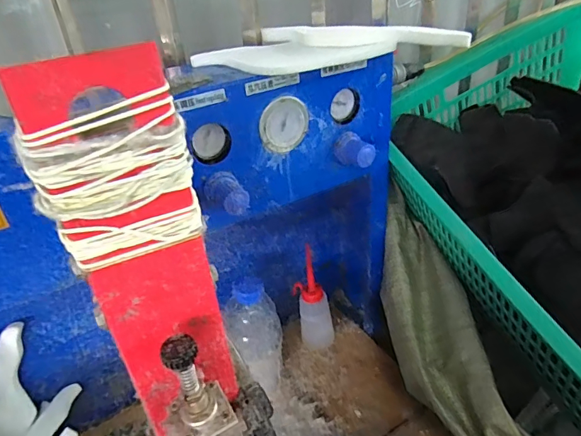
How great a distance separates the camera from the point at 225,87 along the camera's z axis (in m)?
0.402

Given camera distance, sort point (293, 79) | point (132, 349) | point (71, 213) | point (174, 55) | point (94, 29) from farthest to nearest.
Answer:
1. point (94, 29)
2. point (174, 55)
3. point (293, 79)
4. point (132, 349)
5. point (71, 213)

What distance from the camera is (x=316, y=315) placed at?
2.204 feet

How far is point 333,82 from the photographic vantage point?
0.464 metres

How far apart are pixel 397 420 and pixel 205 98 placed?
477 mm

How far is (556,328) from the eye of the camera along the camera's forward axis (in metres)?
0.374

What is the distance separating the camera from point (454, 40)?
0.442 metres

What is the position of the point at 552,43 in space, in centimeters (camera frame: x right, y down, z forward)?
(40.4, -26.8, 65.9)

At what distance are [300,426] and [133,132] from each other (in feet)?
1.678

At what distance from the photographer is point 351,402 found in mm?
603

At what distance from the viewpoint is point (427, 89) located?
633 mm

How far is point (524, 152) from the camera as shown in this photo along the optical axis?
606mm

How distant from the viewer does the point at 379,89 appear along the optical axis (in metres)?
0.497

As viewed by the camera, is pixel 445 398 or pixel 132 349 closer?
pixel 132 349

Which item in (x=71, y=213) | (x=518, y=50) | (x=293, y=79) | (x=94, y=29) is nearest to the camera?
(x=71, y=213)

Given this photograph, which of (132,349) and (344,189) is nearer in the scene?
(132,349)

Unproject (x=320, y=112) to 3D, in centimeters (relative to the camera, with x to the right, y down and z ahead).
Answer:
(3.3, -11.6, 46.9)

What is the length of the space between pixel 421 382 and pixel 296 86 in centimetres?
37.3

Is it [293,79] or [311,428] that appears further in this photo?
[311,428]

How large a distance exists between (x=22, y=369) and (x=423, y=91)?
655 millimetres

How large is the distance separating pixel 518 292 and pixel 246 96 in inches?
12.54

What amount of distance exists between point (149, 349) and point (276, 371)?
41.2 cm

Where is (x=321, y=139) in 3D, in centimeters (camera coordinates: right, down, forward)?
(3.5, -8.9, 48.3)
